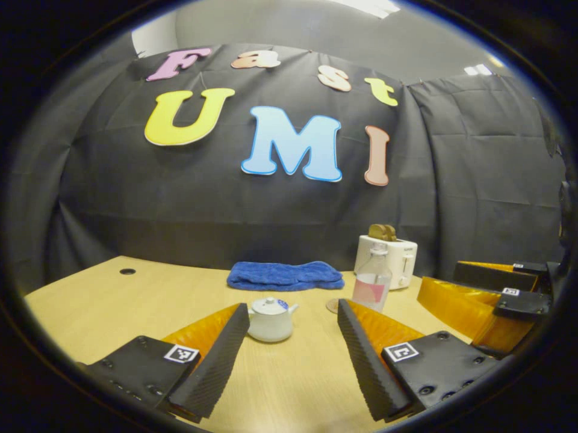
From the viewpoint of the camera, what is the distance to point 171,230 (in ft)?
1.987

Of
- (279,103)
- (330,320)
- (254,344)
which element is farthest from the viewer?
(279,103)

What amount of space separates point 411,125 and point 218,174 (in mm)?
1029

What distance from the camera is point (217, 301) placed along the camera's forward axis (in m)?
0.408

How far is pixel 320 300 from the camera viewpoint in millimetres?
471

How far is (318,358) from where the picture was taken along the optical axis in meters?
0.229

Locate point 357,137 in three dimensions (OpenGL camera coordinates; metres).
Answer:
(0.309, 0.408, -0.763)

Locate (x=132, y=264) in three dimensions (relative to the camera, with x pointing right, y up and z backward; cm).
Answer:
(-57.4, -19.5, -50.7)

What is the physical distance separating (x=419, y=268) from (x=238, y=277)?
80.1 cm

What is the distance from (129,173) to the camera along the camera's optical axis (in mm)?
542

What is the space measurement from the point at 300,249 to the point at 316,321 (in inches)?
15.06

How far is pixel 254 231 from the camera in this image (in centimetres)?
68.0

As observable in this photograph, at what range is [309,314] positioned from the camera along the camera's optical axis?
1.278ft

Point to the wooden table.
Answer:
(105, 306)

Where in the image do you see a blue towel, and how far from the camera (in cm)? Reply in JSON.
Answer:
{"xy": [285, 275], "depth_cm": 58.4}

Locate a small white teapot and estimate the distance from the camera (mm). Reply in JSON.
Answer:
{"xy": [270, 322], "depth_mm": 274}

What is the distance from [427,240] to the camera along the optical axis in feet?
2.400

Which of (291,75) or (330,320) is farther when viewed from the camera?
(291,75)

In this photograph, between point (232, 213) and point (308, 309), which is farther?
point (232, 213)

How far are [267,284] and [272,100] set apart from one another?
809 millimetres
